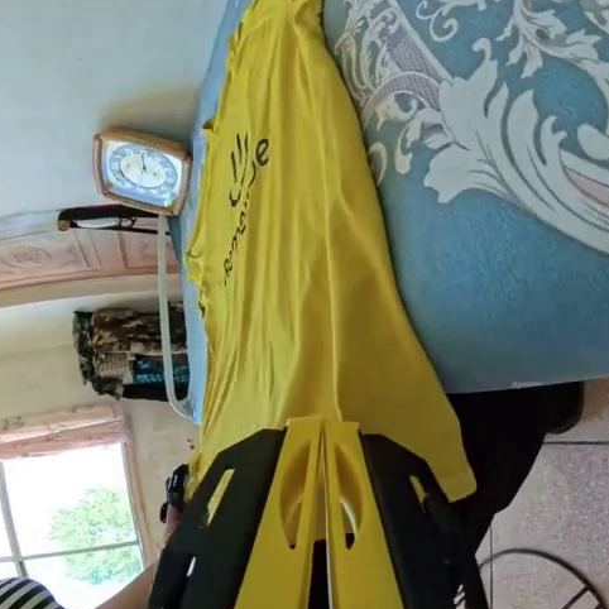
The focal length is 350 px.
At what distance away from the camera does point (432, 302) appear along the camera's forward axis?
0.641ft

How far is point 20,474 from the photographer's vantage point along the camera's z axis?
8.183 ft

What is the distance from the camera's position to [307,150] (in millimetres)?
347

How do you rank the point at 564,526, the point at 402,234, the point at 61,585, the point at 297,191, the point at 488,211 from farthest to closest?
the point at 61,585, the point at 564,526, the point at 297,191, the point at 402,234, the point at 488,211

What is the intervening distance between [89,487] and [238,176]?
3.37 metres

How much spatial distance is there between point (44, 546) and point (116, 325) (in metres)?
2.31

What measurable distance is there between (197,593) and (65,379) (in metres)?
3.63

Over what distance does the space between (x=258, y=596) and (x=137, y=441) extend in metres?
3.44

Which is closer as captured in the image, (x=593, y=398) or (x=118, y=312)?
(x=593, y=398)

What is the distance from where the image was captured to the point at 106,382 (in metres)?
2.48

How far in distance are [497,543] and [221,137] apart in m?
1.18

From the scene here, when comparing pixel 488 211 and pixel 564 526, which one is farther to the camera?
pixel 564 526

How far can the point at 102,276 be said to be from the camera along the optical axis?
2.34m

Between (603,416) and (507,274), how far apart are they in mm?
625

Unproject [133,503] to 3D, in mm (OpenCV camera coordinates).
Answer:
(-1638, 1709, 2691)

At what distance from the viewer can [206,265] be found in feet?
2.81

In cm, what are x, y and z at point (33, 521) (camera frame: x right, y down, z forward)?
(-267.7, 179.0, 236.8)

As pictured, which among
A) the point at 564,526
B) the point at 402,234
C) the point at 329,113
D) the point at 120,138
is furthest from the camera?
the point at 120,138

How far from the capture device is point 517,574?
59.9 cm

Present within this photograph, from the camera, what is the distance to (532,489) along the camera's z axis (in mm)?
632

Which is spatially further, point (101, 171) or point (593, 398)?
point (101, 171)

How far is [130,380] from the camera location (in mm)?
2548

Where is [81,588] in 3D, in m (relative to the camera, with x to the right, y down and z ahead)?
(-2.260, 2.477, 2.242)
